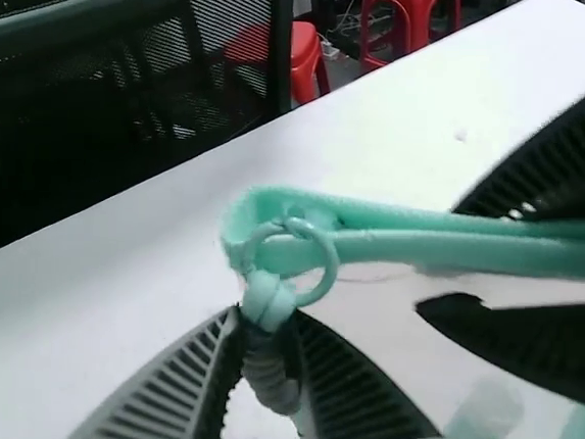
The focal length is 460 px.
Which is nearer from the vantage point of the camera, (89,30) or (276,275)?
(276,275)

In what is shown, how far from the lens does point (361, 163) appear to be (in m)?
0.475

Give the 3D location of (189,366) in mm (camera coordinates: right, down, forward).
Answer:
(-23, 32, 101)

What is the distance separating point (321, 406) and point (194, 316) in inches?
12.03

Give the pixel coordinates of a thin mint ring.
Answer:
(310,254)

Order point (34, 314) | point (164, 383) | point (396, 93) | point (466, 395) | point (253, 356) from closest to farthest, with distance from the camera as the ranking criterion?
point (164, 383)
point (253, 356)
point (466, 395)
point (34, 314)
point (396, 93)

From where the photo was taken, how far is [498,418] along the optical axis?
287mm

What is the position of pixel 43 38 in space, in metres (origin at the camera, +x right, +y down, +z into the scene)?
(-0.232, -0.169, 0.428)

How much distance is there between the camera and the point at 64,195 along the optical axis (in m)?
0.645

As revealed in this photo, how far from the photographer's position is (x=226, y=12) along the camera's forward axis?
545 mm

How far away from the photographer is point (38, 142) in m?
0.575

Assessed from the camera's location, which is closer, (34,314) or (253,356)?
(253,356)

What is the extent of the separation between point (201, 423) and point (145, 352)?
302 millimetres

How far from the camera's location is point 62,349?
1.246 feet

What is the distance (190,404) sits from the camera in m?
0.091

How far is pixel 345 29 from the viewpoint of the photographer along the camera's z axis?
7.108 feet

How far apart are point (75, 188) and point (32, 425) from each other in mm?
378

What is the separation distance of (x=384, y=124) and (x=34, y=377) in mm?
415

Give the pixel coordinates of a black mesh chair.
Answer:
(156, 71)
